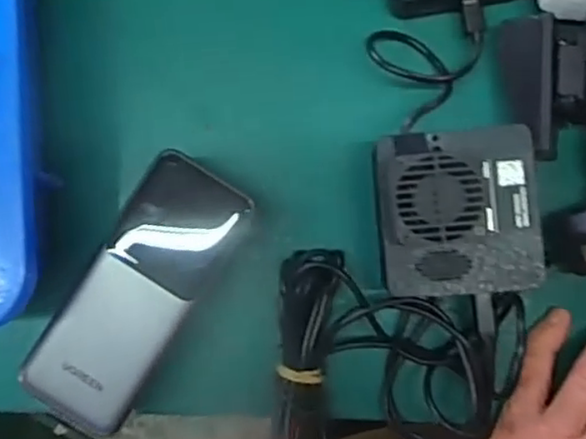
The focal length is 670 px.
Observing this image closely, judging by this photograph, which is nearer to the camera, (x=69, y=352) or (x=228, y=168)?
(x=69, y=352)

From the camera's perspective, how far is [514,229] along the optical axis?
30.4cm

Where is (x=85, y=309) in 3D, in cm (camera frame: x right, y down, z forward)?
(-9.4, 4.1, 30.1)

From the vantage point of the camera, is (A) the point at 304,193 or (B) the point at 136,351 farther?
(A) the point at 304,193

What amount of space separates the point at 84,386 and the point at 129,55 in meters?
0.176

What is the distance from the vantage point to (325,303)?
33.5 centimetres

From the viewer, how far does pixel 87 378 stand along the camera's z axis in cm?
30.0

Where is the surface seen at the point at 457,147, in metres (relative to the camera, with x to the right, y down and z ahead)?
(0.075, -0.033, 0.305)

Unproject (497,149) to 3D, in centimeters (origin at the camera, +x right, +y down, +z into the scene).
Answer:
(9.3, -3.2, 30.5)

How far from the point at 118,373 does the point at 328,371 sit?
0.354 feet

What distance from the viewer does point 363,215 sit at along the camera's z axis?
35.1 cm

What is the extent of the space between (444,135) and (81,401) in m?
0.205

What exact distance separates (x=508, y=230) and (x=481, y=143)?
4.2 cm

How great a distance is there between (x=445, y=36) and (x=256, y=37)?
10.5cm

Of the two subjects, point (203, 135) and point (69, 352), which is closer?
point (69, 352)

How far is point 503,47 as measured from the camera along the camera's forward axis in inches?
13.24

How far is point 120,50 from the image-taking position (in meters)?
0.360

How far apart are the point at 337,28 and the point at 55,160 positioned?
169 mm

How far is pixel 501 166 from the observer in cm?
30.6

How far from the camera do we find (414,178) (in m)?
0.295

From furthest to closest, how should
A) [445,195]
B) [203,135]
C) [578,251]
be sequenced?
[203,135] → [578,251] → [445,195]

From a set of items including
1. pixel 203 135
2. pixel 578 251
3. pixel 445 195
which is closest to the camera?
pixel 445 195

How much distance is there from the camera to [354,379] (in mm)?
350
